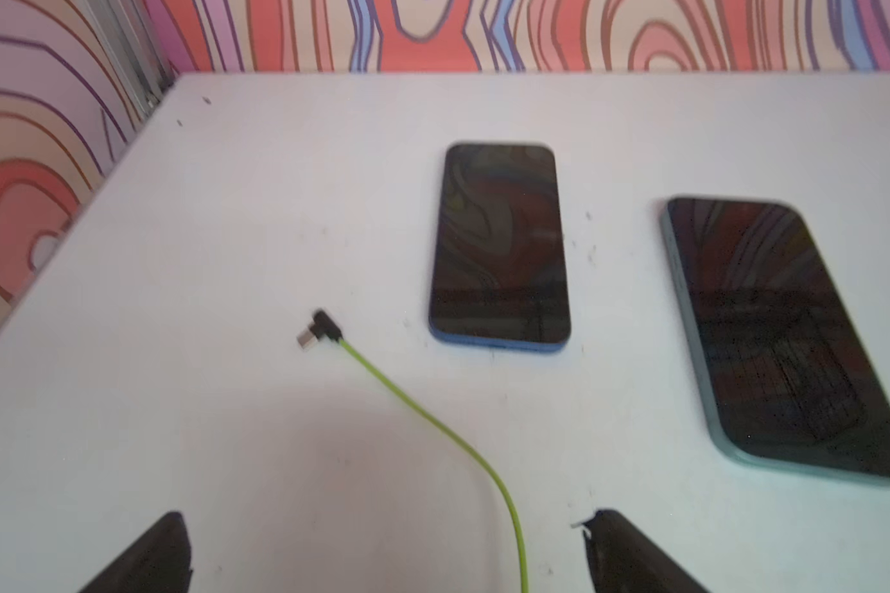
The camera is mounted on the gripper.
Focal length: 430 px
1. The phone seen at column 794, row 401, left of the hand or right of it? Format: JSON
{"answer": "right"}
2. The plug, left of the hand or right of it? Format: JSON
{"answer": "left"}
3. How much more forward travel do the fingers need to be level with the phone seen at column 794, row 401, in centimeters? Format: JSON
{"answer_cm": 8.0}
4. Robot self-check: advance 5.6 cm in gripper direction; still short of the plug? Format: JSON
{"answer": true}
